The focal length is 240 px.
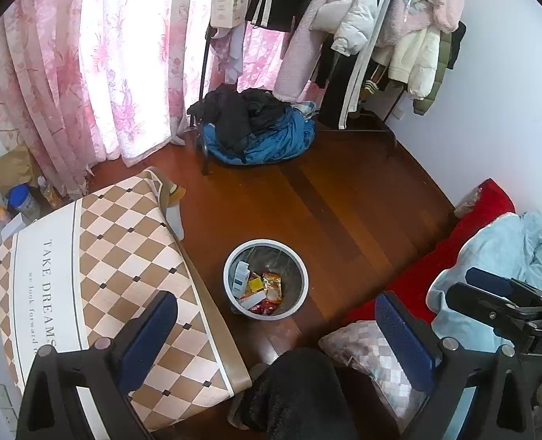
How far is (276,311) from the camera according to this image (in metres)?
0.746

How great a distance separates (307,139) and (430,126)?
3.352ft

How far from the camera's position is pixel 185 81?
3.050 ft

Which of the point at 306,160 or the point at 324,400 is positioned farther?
the point at 306,160

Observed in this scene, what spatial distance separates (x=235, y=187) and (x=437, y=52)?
1.240 meters

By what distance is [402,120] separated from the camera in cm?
157.4

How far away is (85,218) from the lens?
18.13 inches

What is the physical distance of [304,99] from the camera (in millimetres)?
1558

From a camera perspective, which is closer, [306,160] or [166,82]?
[166,82]

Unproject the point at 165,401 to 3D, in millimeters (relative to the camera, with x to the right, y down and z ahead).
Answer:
(-196, 332, 314)

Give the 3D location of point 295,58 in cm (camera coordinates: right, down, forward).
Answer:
(10.0, -67.4, 83.0)

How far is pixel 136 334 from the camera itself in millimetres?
73

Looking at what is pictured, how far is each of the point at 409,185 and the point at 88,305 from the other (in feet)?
6.011

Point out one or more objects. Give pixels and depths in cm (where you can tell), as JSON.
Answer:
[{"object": "bin", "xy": [266, 310]}, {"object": "table", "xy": [116, 269], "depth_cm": 42.5}]

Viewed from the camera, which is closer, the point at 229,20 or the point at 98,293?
the point at 98,293

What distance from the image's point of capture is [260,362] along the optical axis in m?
0.765

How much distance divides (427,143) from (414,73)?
766 millimetres

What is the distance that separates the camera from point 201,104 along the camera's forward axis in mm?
1086
